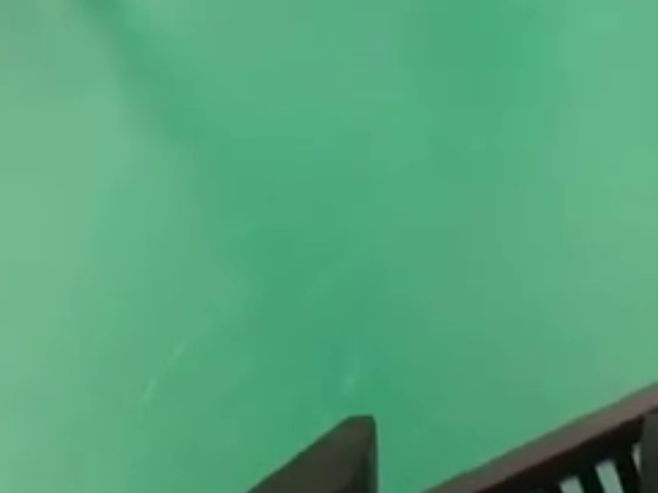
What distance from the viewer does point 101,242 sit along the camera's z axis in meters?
0.284

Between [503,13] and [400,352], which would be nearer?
[400,352]

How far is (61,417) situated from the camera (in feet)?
0.775

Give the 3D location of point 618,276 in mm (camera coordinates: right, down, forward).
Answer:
(76, 8, 195)

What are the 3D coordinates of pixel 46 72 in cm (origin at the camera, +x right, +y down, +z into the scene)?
(-12.7, -7.8, 38.2)

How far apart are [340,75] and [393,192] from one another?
0.071 metres

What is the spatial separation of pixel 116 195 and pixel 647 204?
0.190 m

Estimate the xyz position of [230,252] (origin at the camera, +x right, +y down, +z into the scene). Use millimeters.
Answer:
(-31, 2, 256)

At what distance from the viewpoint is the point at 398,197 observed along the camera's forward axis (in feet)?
0.801

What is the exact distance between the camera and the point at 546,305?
0.648ft

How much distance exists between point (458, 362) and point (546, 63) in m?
0.118

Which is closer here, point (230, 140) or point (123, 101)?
point (230, 140)

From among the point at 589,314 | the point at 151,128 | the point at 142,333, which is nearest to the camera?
the point at 589,314

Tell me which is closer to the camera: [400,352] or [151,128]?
[400,352]

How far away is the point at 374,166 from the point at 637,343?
0.359ft

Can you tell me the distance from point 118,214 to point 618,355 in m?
0.186

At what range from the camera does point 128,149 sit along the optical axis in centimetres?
31.7

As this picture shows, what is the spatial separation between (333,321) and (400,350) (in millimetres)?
24

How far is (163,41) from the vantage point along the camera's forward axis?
0.361 meters

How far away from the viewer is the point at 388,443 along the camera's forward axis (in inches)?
7.44

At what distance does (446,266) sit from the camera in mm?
219

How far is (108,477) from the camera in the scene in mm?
215

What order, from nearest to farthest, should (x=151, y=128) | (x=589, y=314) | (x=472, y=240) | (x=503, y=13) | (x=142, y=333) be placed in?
(x=589, y=314) → (x=472, y=240) → (x=142, y=333) → (x=503, y=13) → (x=151, y=128)
